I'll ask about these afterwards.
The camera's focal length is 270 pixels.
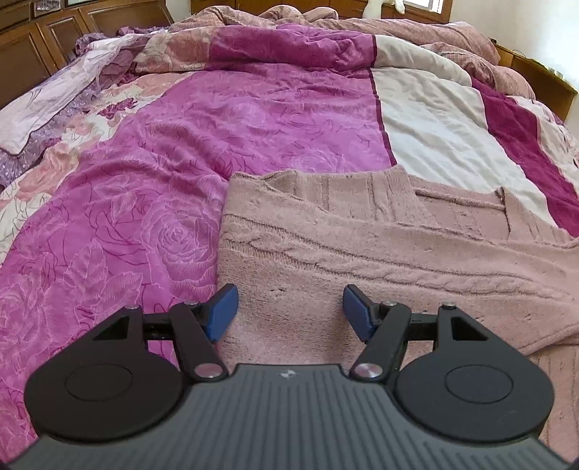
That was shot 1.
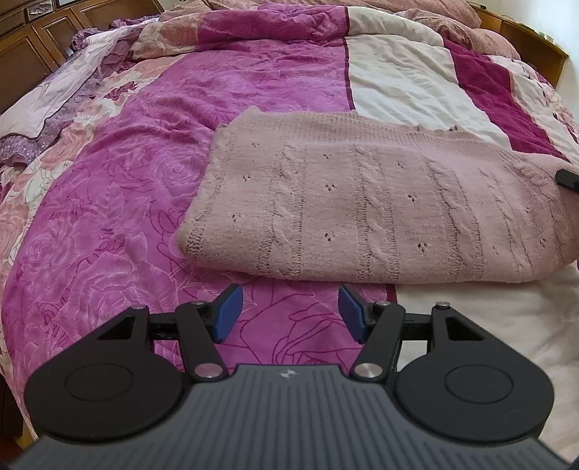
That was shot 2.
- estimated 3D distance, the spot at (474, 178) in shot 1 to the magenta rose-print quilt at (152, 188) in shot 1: 40.1 centimeters.
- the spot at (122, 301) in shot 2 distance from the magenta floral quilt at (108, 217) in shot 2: 10.6 centimeters.
